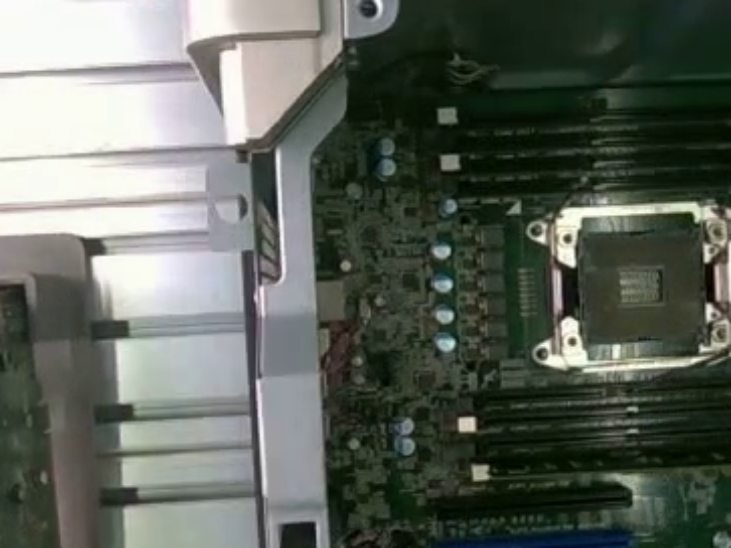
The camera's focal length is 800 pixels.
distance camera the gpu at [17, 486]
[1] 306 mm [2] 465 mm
1
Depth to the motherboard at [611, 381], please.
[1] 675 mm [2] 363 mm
2
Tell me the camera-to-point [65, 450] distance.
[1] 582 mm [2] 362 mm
2
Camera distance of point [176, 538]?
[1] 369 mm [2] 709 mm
1
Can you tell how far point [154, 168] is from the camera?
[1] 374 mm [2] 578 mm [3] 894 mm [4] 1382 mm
1
